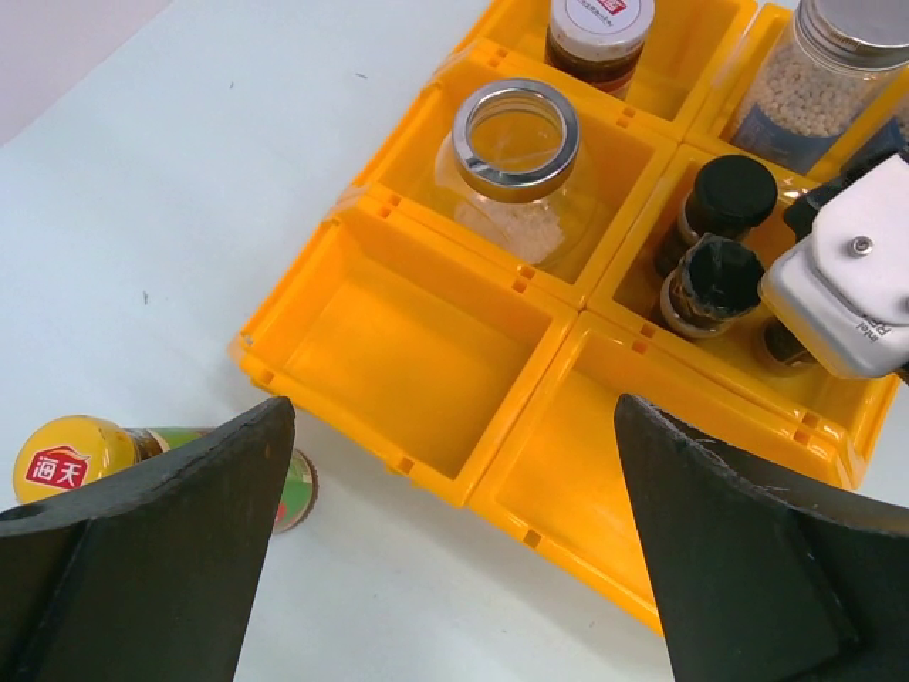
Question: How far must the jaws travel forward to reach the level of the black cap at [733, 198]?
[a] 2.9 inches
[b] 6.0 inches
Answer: b

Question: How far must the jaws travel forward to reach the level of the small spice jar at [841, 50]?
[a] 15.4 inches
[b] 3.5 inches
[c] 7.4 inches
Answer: c

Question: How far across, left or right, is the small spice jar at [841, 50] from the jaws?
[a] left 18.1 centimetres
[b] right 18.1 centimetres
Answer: b

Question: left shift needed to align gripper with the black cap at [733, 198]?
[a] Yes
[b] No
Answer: b

